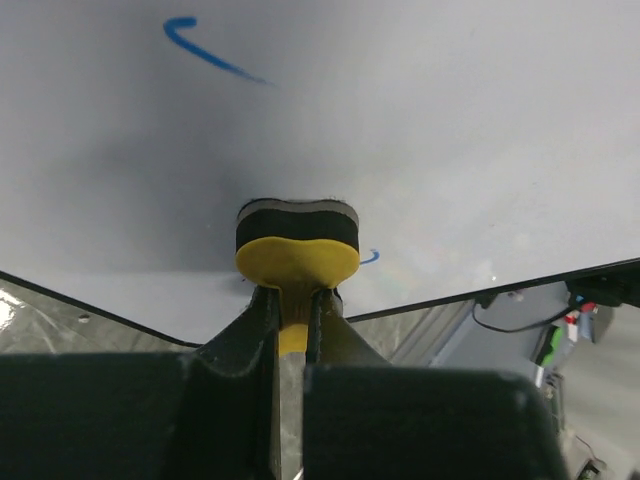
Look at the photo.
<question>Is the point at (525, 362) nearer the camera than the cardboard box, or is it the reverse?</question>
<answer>The camera can't see the cardboard box from here.</answer>
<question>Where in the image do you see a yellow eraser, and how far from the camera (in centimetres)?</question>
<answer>(296, 262), 12.3 cm</answer>
